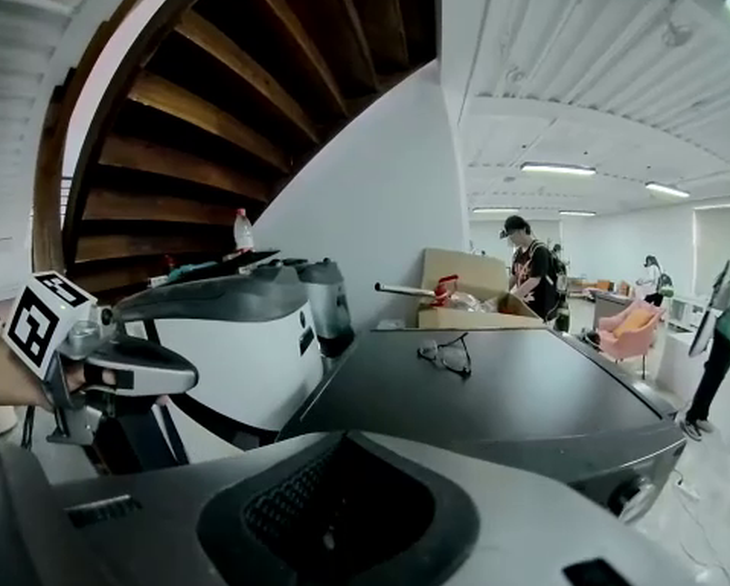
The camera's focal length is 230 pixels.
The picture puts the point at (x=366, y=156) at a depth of 1.50 meters.
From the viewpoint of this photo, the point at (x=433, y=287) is 1.45 meters away.
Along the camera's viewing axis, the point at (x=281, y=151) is 1.40 meters out.
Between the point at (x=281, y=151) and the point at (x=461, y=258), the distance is 1.41 meters.
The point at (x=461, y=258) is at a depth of 1.51 meters.
